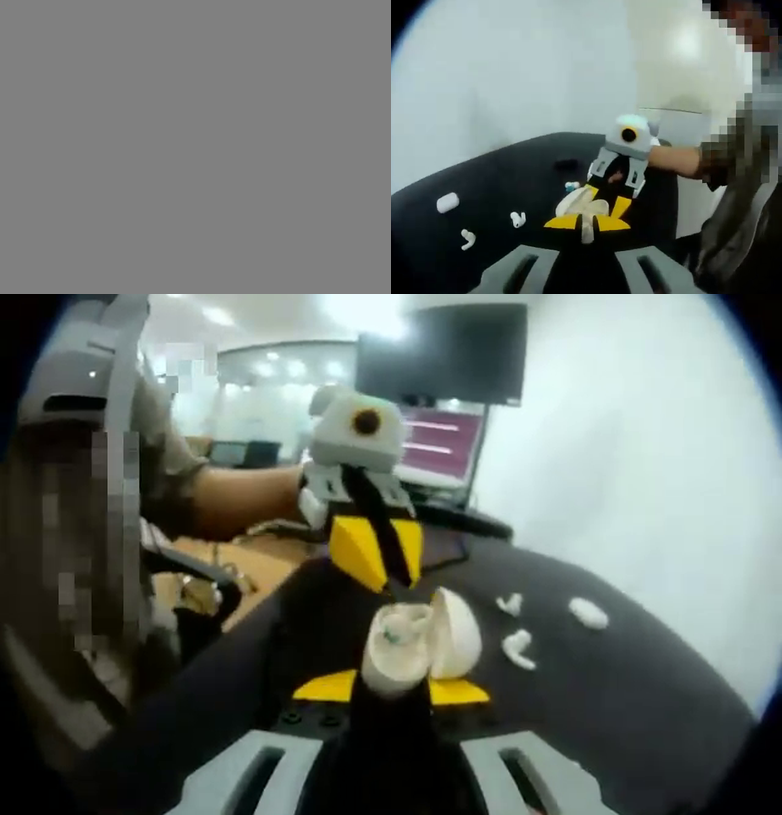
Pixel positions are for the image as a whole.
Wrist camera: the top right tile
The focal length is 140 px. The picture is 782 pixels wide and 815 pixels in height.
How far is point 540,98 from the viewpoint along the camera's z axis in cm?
75.8

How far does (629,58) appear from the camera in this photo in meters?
0.573

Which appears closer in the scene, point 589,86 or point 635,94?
point 635,94

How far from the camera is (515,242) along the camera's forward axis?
12.8cm

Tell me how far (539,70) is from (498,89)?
0.291 meters

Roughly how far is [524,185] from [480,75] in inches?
21.85

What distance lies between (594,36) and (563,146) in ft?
2.075

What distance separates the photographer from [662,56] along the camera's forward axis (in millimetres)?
488

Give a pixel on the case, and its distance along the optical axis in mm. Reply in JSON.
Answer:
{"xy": [577, 200], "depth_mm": 158}

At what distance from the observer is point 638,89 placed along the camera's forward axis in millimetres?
608

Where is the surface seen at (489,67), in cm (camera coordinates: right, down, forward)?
(-45.5, -37.1, 45.3)

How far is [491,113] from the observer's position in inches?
20.63

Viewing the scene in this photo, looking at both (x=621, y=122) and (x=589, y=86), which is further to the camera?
(x=589, y=86)

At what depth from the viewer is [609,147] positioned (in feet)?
0.791

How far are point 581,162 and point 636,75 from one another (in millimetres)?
511

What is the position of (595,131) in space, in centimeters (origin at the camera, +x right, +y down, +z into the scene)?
(5.3, -8.7, 79.6)

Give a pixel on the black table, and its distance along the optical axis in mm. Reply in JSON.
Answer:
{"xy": [505, 178], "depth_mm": 294}

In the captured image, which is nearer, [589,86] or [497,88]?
[497,88]

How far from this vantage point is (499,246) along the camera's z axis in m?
0.114

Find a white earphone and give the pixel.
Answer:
(587, 231)

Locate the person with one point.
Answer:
[741, 185]
